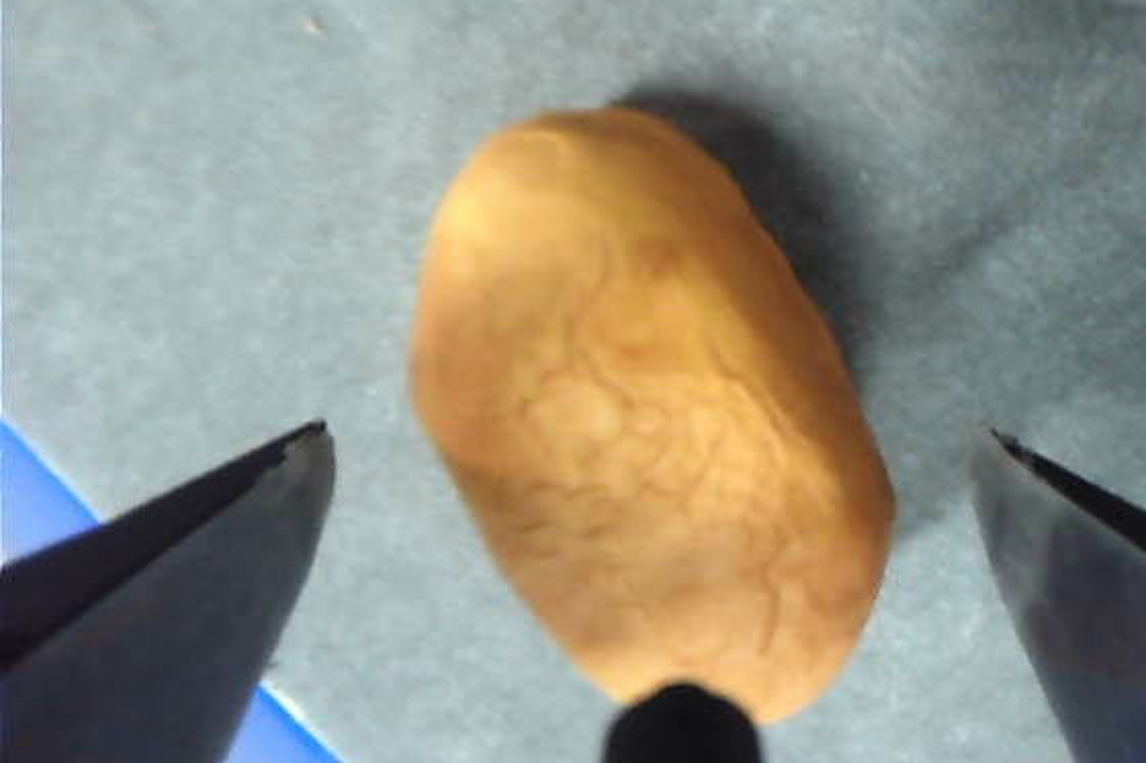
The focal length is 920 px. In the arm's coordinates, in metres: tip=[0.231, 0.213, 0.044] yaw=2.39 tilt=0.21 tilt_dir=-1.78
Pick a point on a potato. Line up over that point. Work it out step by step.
Potato: at (635, 393)
Where the gripper would land: (670, 447)
Gap right in the image ≈ -0.004 m
Gap up in the image ≈ 0.013 m
Image right, in the arm's axes = (cos(yaw), sin(yaw)) = (cos(2.39), sin(2.39)) = (-0.731, 0.683)
Image up, in the arm's axes = (-sin(yaw), cos(yaw)) = (-0.683, -0.731)
Move = gap right · image right + gap up · image up = -0.004 · (-0.731, 0.683) + 0.013 · (-0.683, -0.731) = (-0.006, -0.012) m
New position = tip + move = (0.231, 0.213) + (-0.006, -0.012) = (0.225, 0.201) m
Length of the move = √((-0.006)² + (-0.012)²) = 0.013 m
Already lined up (within 0.02 m)? 0.013 < 0.02, so yes
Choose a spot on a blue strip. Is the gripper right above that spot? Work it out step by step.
Blue strip: at (43, 512)
Where the gripper would land: (670, 447)
Gap right in the image ≈ -0.136 m
Gap up in the image ≈ -0.038 m
Image right, in the arm's axes = (cos(yaw), sin(yaw)) = (cos(2.39), sin(2.39)) = (-0.731, 0.683)
Image up, in the arm's axes = (-sin(yaw), cos(yaw)) = (-0.683, -0.731)
Move = gap right · image right + gap up · image up = -0.136 · (-0.731, 0.683) + (-0.038) · (-0.683, -0.731) = (0.125, -0.065) m
New position = tip + move = (0.231, 0.213) + (0.125, -0.065) = (0.356, 0.148) m
Length of the move = √(0.125² + (-0.065)²) = 0.141 m
Lined up (within 0.02 m)? 0.141 ≥ 0.02, so no
